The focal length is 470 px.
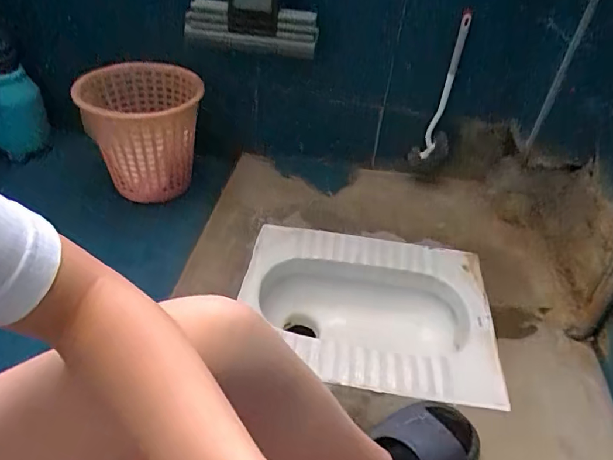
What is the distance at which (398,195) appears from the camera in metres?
1.13

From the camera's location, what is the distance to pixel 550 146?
106.1cm

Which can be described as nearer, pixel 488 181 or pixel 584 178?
pixel 584 178

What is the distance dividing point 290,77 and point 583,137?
0.64 meters

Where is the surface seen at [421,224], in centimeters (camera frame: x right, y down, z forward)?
(26.7, -1.3, 108.5)

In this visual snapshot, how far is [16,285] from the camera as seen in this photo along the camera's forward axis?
26.0cm

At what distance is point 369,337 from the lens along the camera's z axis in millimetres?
966

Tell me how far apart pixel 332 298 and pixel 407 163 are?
17.34 inches

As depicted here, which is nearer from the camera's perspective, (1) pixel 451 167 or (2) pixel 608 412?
(2) pixel 608 412

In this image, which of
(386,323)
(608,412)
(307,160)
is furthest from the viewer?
(307,160)

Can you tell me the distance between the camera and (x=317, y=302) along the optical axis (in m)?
1.00

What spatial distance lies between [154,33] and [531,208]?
944 mm

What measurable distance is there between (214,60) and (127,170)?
30.8 cm

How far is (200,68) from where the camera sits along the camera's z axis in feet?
3.47

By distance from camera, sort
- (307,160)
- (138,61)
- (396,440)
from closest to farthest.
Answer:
(396,440) < (138,61) < (307,160)

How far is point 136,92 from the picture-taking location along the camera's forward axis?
3.723 feet

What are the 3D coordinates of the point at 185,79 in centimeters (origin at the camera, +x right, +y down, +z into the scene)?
(-28.1, -34.9, 108.3)

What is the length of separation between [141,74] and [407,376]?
88.5 cm

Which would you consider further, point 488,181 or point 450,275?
point 488,181

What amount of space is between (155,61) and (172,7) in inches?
6.57

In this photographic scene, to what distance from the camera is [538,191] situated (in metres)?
1.10

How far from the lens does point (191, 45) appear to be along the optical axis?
98.7 centimetres

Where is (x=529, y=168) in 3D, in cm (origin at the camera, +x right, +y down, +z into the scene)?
(53.1, -14.6, 111.5)
